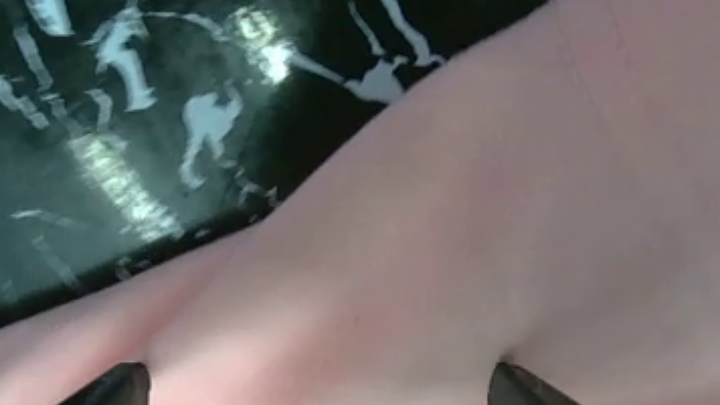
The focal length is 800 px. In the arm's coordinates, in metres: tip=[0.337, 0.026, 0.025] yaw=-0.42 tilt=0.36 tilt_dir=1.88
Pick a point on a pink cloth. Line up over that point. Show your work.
Pink cloth: at (621, 231)
Going straight down, the gripper lands at: (330, 346)
Offset right in the picture ~ 0.050 m
Offset up in the picture ~ 0.031 m
Picture right, in the arm's axes = (cos(yaw), sin(yaw)) = (cos(-0.42), sin(-0.42)) = (0.913, -0.408)
Picture up, in the arm's axes = (-sin(yaw), cos(yaw)) = (0.408, 0.913)
Move = offset right * picture right + offset up * picture up = 0.050 * (0.913, -0.408) + 0.031 * (0.408, 0.913) = (0.058, 0.008) m
New position = tip + move = (0.337, 0.026) + (0.058, 0.008) = (0.395, 0.034) m
Distance to move = sqrt(0.058**2 + 0.008**2) = 0.059 m
Lined up before the move (within 0.02 m)? 0.059 >= 0.02, so no
